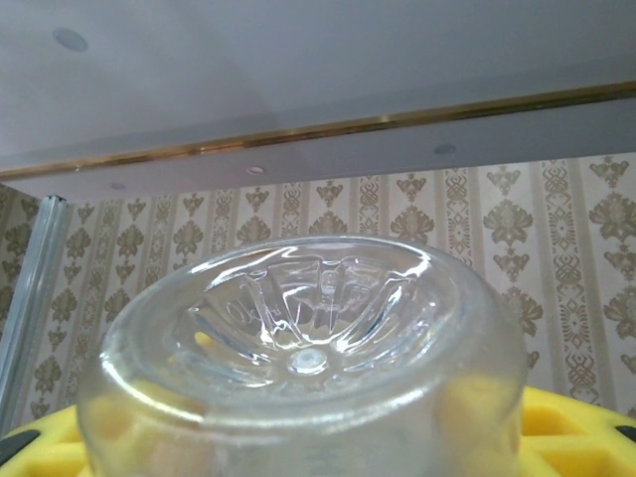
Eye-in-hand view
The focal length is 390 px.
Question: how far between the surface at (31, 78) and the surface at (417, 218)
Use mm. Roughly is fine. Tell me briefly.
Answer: Roughly 1042 millimeters in a straight line.

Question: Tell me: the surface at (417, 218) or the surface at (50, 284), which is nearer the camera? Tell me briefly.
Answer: Should be the surface at (417, 218).

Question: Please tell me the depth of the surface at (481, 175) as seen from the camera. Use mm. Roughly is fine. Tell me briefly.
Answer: It's roughly 611 millimeters from the lens.

